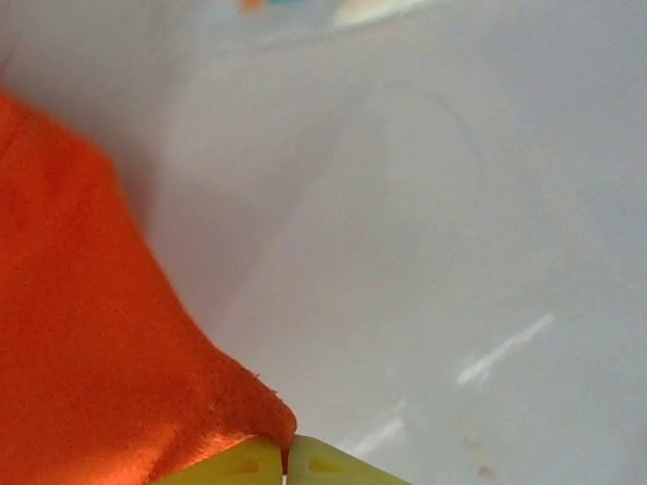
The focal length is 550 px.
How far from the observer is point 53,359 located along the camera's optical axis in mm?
169

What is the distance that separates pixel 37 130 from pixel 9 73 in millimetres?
19

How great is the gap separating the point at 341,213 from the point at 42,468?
4.88 inches

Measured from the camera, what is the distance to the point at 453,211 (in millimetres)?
169

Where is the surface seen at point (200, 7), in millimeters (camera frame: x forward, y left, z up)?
(161, 36, 69)

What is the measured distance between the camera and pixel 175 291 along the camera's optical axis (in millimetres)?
174

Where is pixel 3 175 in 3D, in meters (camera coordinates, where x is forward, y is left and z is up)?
(0.169, 0.103, 0.022)

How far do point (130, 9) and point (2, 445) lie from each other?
0.469 feet

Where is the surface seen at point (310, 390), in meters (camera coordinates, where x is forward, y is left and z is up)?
(0.179, 0.004, -0.049)

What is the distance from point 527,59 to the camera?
0.529 ft

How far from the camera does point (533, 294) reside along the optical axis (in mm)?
172

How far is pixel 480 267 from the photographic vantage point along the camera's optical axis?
0.562 ft

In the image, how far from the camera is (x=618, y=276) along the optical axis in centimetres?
17.1

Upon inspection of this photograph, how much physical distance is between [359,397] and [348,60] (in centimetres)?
10.5

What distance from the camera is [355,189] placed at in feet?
0.552

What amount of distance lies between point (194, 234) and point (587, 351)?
127 millimetres

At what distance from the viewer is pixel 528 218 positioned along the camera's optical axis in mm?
168

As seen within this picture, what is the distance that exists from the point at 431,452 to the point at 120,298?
0.113 metres
